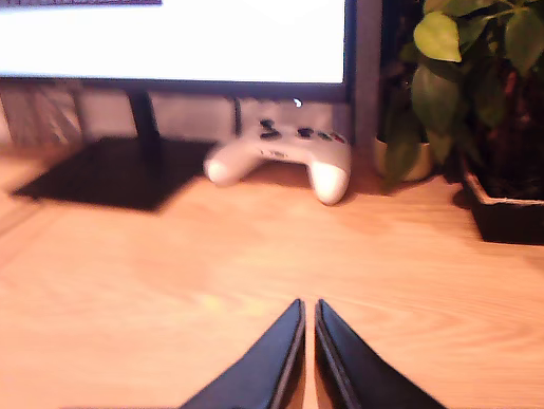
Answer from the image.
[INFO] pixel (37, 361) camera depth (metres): 0.31
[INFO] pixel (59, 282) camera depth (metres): 0.39
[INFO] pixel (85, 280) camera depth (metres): 0.39
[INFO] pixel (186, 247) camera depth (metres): 0.42
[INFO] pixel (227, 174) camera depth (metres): 0.52
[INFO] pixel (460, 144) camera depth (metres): 0.43
